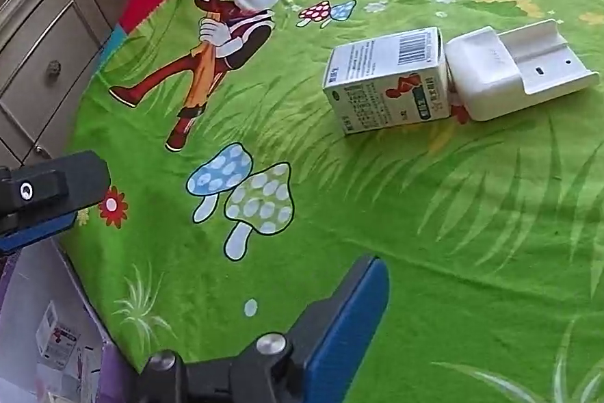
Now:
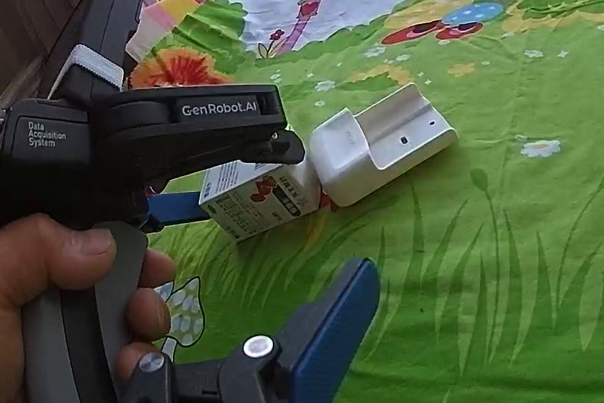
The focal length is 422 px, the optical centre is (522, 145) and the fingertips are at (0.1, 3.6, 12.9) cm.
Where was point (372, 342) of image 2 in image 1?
[502, 257]
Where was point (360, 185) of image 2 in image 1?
[504, 104]
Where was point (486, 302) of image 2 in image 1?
out of view
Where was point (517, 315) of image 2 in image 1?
out of view
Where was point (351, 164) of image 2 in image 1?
[501, 82]
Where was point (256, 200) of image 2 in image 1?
[391, 95]
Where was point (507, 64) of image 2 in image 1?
out of view
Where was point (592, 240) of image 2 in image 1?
out of view
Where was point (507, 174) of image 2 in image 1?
out of view
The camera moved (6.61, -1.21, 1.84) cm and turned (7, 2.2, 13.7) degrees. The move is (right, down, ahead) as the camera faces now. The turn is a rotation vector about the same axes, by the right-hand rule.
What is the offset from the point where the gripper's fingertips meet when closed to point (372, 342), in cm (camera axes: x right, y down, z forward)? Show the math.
Same point in image 1: (502, 257)
Lens distortion: too large to triangulate
Depth by eye ≈ 16.6 cm
Right of the camera ≈ -6.7 cm
Down from the camera ≈ 8.8 cm
Offset = (right, down, depth) − fingertips = (-6.7, 8.8, 16.6) − (0.1, 3.6, 12.9) = (-6.8, 5.2, 3.7) cm
Would closing now pinch that exact spot? no
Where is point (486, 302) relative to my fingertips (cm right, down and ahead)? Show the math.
Same point in image 1: out of view, so can't triangulate
Depth by eye ≈ 17.2 cm
Right of the camera ≈ -1.5 cm
Down from the camera ≈ 6.7 cm
Offset = (right, down, depth) − fingertips = (-1.5, 6.7, 17.2) − (0.1, 3.6, 12.9) = (-1.6, 3.1, 4.3) cm
Would closing now pinch that exact spot? no
